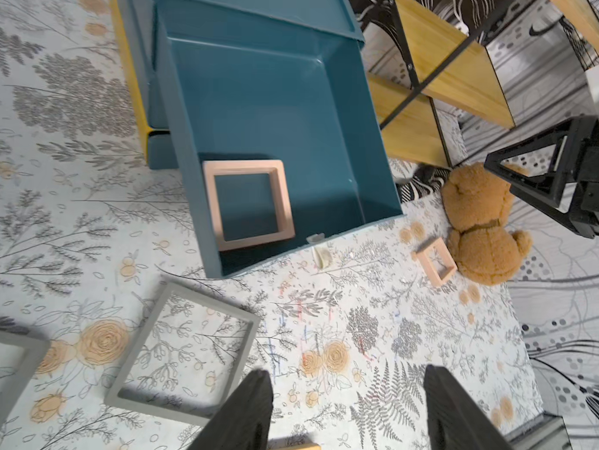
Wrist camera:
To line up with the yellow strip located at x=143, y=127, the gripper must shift left.
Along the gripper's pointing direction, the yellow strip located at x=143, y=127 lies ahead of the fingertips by 25.7 centimetres.
